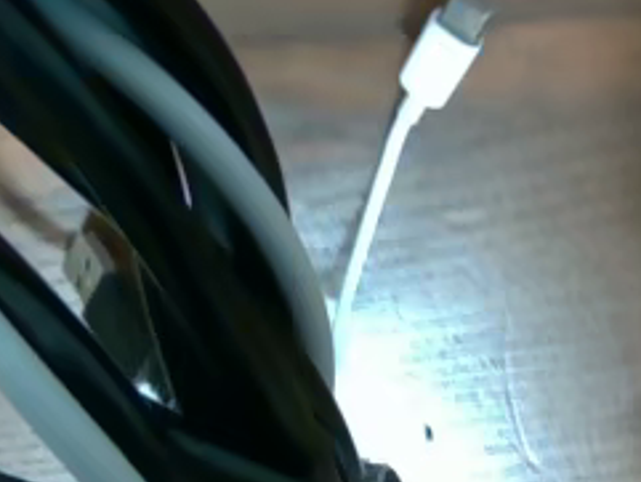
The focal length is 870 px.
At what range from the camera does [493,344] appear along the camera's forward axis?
0.196 m

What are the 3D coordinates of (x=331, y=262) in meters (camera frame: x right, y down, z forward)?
(0.002, 0.005, 0.190)

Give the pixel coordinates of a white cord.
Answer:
(259, 217)

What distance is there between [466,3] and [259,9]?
4.1 cm

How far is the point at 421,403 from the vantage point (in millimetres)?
202

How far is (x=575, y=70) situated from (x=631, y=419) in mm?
83

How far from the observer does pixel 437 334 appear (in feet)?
0.642

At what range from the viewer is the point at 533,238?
7.36 inches

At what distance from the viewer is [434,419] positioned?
0.668ft

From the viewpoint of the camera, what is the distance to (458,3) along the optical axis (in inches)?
6.72

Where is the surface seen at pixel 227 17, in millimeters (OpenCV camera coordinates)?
(-19, -45, 173)

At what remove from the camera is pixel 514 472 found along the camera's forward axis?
208 millimetres

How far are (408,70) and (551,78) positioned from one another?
0.094 feet

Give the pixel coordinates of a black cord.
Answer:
[139,25]

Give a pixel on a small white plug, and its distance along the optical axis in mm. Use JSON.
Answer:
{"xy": [448, 46], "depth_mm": 173}

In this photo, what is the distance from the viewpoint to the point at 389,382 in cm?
20.0
